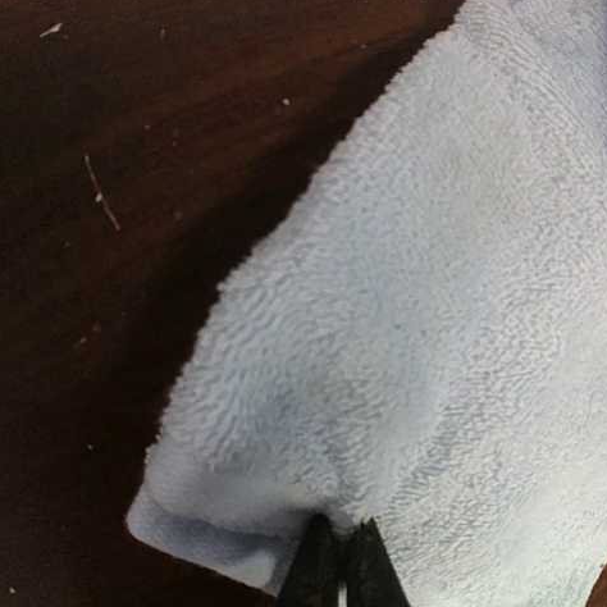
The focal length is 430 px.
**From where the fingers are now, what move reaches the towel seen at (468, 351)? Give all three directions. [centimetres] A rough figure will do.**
right by 3, then up by 4, then forward by 2

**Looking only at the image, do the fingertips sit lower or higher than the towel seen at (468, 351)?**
lower

